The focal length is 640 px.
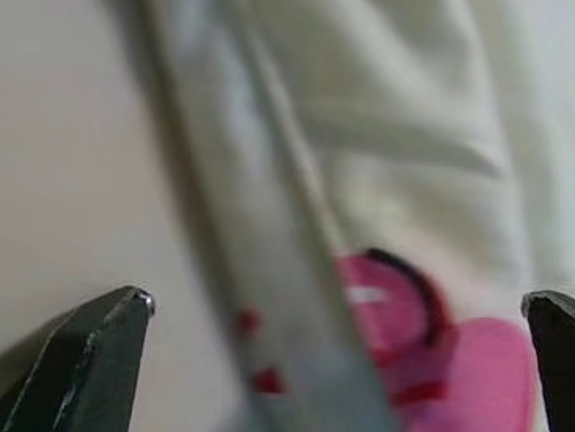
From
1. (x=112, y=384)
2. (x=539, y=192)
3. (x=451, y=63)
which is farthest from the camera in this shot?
(x=539, y=192)

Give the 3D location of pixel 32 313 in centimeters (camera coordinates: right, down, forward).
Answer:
(-3.8, 1.5, 9.6)

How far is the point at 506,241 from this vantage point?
124mm

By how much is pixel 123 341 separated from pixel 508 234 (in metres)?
0.075

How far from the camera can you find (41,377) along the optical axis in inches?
3.09

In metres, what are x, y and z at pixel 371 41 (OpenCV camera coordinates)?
(0.015, -0.030, 0.111)

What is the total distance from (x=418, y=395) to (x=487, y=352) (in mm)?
17

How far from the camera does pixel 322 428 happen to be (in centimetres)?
12.4

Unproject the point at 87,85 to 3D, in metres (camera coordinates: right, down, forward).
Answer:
(-0.034, -0.022, 0.110)

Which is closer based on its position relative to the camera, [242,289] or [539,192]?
[242,289]

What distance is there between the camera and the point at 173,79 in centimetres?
11.5

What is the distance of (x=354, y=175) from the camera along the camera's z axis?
4.66 inches

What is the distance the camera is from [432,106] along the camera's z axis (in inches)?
4.53

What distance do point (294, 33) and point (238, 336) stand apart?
0.194 ft

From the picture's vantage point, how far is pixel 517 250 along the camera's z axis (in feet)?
0.413

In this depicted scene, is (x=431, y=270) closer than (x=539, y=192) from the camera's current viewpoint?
Yes

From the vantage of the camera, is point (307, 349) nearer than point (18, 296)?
No

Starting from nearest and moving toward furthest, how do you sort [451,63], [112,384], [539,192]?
1. [112,384]
2. [451,63]
3. [539,192]

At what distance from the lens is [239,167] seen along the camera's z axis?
111mm

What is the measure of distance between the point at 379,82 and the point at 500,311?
0.052 m

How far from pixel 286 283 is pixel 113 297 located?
0.032 m

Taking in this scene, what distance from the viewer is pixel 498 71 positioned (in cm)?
13.9

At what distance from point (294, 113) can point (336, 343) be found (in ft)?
0.140
